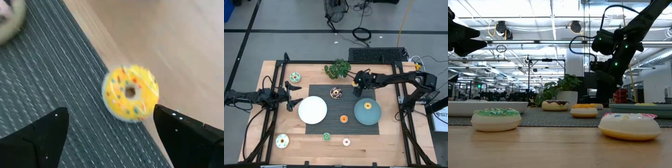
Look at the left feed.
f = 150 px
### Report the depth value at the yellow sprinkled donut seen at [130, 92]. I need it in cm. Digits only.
12.3

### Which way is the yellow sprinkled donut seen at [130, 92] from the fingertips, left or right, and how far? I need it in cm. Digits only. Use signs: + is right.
1.6

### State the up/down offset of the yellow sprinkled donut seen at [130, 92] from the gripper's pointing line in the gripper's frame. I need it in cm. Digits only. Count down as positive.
-0.7

